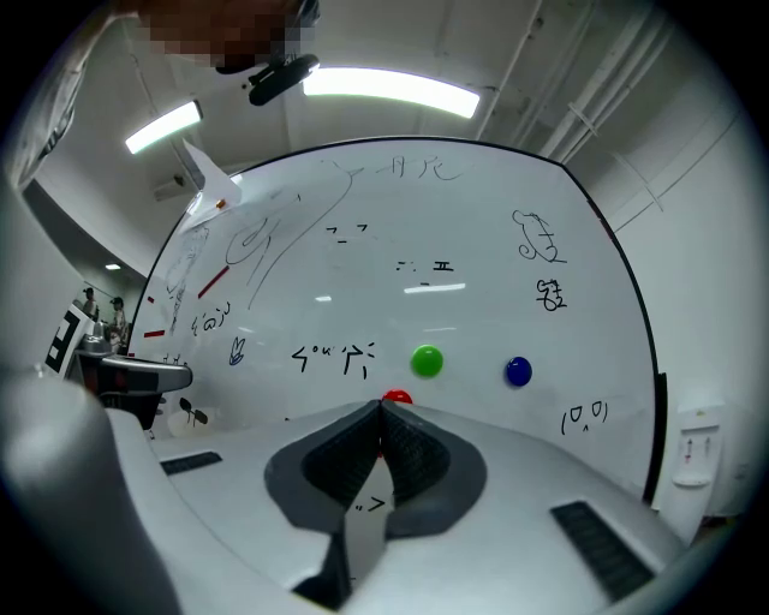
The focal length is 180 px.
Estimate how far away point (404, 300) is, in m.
0.195
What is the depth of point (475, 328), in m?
0.176
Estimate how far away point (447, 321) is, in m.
0.182
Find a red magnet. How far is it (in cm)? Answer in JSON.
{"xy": [397, 394], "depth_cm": 16.0}
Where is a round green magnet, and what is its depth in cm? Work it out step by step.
Location: (425, 359)
Edges: (411, 360), (442, 360)
Span in the image = 442 - 411 = 31 px
True span ≈ 3.0 cm
Distance = focal length × true span / span in the image = 180 × 3.0 / 31 = 17.4 cm
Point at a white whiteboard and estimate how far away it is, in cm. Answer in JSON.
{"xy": [300, 287], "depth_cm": 21.4}
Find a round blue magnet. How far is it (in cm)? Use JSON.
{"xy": [519, 368], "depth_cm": 15.0}
